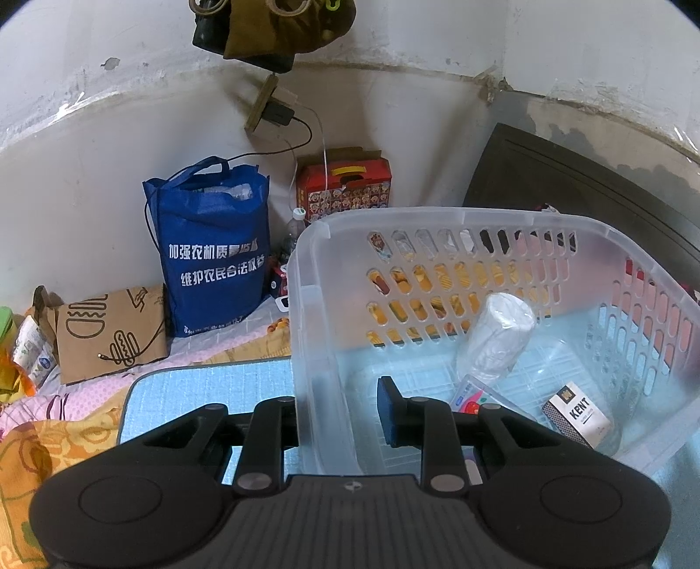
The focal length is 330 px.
Where in the image can you see a light blue mat?
(210, 394)
Point to the dark headboard, then give the depth in centimetres.
(582, 184), 73.9 cm
If I'm looking through this camera, how far away is pixel (538, 100)?
78.8 cm.
Do you see a brown paper bag anywhere? Write 1 for yes and 0 for no.
1
Could you figure out which of pixel (277, 35) and pixel (437, 447) is farther away?
Pixel (277, 35).
